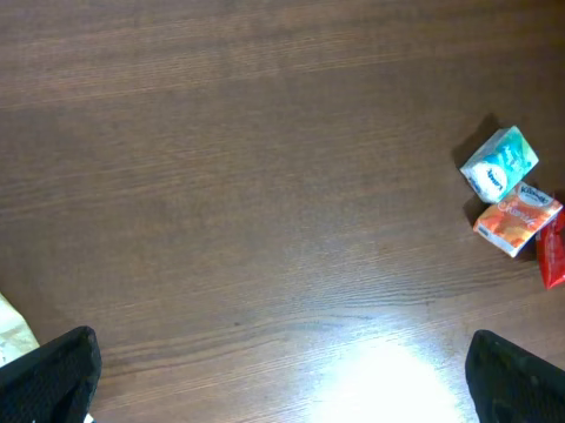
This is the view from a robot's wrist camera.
<question>Is the fingertip distance to the packet at (x=513, y=219) shorter than 20cm?</question>
<answer>no</answer>
